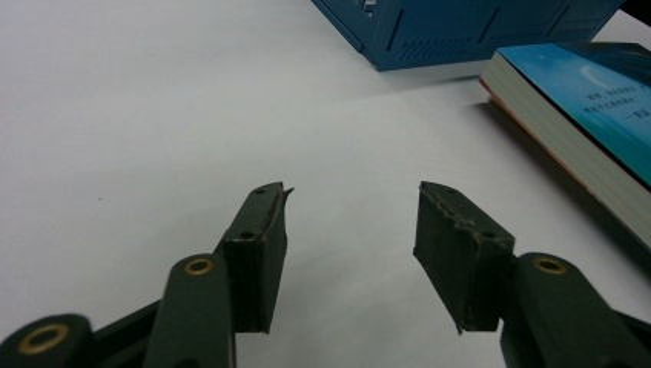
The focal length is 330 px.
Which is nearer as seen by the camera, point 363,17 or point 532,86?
point 532,86

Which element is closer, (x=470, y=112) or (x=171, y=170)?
(x=171, y=170)

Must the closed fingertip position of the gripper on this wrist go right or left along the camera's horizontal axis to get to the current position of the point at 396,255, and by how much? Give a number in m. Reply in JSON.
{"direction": "right", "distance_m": 0.020}

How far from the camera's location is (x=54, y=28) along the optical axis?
185 mm

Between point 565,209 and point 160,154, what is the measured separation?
0.671 feet

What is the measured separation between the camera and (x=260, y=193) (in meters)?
0.092

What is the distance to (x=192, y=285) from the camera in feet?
0.202

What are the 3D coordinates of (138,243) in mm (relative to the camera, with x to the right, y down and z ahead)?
(-67, 21, 119)

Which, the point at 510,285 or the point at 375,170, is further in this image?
the point at 375,170

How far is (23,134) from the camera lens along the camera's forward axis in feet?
0.453

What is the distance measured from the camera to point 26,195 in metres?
0.122

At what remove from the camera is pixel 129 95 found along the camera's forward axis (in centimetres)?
16.4

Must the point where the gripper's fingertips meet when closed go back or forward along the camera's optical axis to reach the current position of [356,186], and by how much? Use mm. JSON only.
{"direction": "forward", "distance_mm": 44}

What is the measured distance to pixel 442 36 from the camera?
0.221m

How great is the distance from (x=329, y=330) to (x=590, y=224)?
0.499 feet

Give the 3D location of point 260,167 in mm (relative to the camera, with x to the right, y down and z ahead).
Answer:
(-30, -7, 152)

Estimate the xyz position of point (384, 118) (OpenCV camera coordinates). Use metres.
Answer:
(0.034, -0.038, 0.193)

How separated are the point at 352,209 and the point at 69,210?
0.109 meters

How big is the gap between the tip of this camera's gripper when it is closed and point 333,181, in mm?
44

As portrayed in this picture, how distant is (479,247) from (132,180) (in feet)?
0.425

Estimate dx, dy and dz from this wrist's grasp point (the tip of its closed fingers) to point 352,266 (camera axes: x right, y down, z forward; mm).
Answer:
(1, 25, 17)

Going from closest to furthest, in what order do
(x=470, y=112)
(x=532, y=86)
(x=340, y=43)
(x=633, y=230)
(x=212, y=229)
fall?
(x=212, y=229), (x=633, y=230), (x=532, y=86), (x=470, y=112), (x=340, y=43)

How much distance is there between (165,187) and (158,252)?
29 millimetres

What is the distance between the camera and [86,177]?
13.2cm

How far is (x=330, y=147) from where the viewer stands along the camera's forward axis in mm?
169

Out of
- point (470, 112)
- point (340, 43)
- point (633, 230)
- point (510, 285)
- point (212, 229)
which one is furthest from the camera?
point (340, 43)

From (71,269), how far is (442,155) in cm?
17.2
